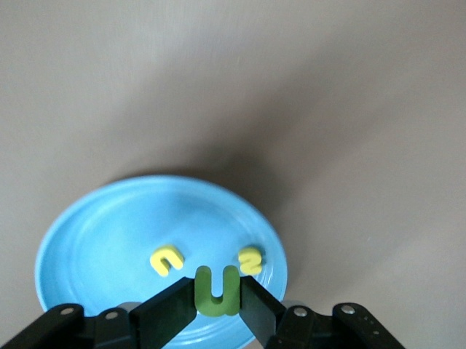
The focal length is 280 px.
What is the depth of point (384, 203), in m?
0.253
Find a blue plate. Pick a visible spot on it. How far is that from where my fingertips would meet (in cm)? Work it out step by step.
Where the fingertips would meet: pixel (217, 284), depth ≈ 16.4 cm
Blue plate: pixel (92, 265), depth ≈ 23.7 cm
Ahead = object depth − fingertip depth = 23.7 − 16.4 = 7.3 cm
Right of the fingertips ≈ -11.0 cm
Down from the fingertips ≈ 1.2 cm
Straight-line distance = √(ahead² + right² + down²) = √(7.3² + (-11.0)² + 1.2²) = 13.3 cm
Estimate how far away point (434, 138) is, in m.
0.234
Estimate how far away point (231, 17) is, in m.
0.186
